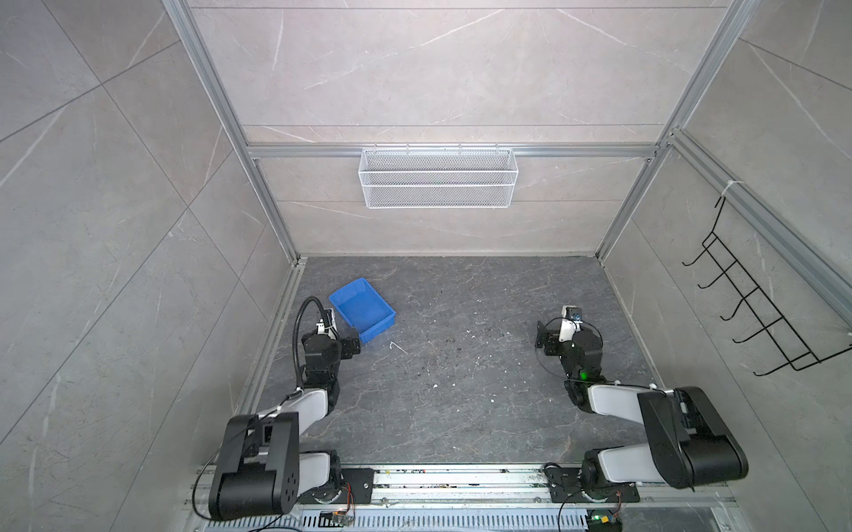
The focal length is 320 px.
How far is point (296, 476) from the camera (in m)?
0.462
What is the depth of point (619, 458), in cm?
60.1
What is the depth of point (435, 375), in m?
0.926
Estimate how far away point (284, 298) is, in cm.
116.6
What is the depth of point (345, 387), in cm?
90.7
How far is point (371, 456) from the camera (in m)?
0.795
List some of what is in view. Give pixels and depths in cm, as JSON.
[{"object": "white wire mesh basket", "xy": [495, 184], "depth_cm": 90.1}]
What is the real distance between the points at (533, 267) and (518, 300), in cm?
17.0
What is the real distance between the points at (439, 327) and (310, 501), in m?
0.554
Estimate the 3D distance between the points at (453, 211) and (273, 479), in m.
0.907
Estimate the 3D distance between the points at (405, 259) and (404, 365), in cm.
43.9
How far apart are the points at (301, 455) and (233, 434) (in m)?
0.206
